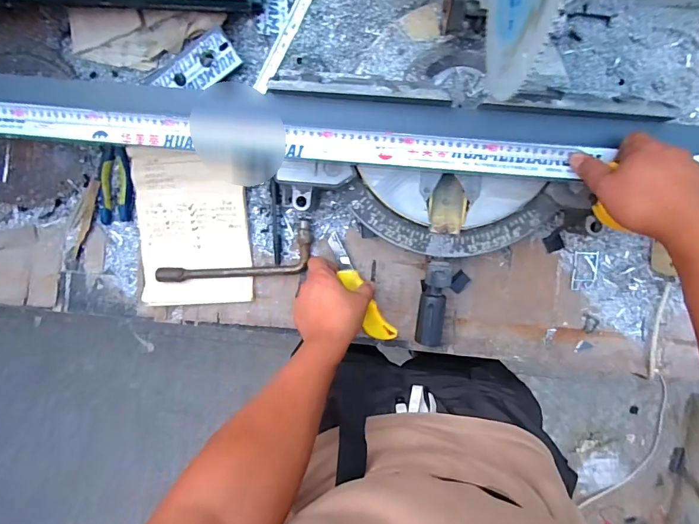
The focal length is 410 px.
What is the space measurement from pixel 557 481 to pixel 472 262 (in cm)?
30.3

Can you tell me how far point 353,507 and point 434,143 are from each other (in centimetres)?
38.9

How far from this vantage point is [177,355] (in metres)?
1.43

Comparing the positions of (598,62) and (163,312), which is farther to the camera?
(163,312)

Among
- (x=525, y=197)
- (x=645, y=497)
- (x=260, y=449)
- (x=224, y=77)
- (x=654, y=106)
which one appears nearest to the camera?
(x=260, y=449)

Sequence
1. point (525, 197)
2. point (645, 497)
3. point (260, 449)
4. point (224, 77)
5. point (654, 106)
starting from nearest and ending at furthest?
1. point (260, 449)
2. point (654, 106)
3. point (525, 197)
4. point (224, 77)
5. point (645, 497)

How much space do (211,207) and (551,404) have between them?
1262mm

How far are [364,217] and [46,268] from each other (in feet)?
1.78

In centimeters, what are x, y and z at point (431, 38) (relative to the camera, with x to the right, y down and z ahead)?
(10.5, -28.6, 51.4)

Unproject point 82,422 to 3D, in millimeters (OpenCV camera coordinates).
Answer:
(-979, 587, 1516)

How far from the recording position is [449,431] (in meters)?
0.51

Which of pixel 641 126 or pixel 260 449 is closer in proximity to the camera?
pixel 260 449

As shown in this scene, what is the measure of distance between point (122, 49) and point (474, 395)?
77.9cm

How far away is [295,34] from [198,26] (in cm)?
14.5

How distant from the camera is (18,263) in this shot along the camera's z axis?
685 millimetres

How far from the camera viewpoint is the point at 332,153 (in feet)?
1.65

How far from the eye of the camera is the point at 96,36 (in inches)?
25.43

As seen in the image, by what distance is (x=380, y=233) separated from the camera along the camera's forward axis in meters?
0.58

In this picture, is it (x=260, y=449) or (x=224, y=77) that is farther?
(x=224, y=77)

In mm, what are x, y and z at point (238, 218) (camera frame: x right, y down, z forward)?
(-174, -69, 642)

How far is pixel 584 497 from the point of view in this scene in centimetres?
134.3

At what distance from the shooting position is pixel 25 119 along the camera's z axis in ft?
1.75

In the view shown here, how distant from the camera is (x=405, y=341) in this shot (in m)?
0.65
